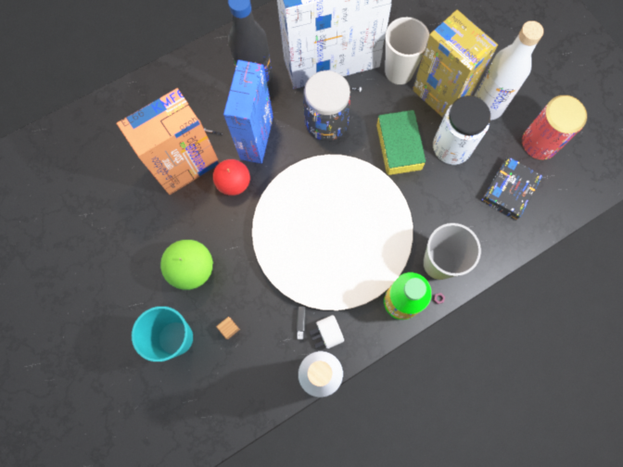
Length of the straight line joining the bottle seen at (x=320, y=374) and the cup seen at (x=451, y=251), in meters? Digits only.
0.370
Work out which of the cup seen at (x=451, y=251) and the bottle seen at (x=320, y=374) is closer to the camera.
bottle
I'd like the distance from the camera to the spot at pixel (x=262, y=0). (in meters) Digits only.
1.976
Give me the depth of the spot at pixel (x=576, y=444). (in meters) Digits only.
1.607
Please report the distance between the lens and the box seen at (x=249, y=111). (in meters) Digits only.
0.845
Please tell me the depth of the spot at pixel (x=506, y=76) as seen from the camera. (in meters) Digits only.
0.889
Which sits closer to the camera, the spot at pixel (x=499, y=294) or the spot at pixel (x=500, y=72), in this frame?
spot at pixel (x=500, y=72)
